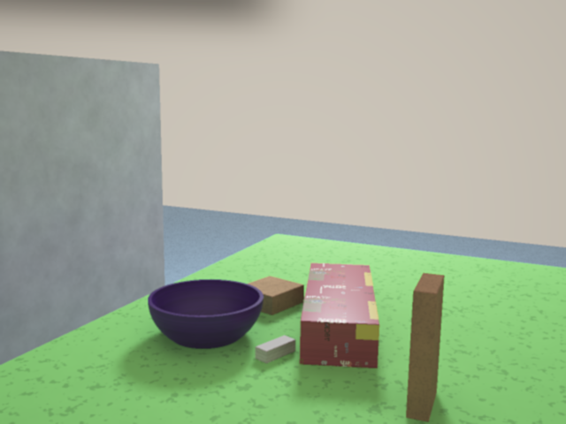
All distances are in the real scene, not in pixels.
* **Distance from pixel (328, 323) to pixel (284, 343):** 69 millimetres
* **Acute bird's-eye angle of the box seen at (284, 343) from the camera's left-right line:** 46°
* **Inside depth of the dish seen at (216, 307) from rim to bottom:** 47 millimetres
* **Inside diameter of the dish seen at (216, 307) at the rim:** 140 millimetres
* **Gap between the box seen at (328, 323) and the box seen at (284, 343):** 7 millimetres
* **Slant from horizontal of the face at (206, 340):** 54°
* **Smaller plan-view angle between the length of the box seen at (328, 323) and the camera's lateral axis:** 85°
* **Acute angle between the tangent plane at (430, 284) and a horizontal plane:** 0°
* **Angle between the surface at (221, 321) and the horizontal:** 83°
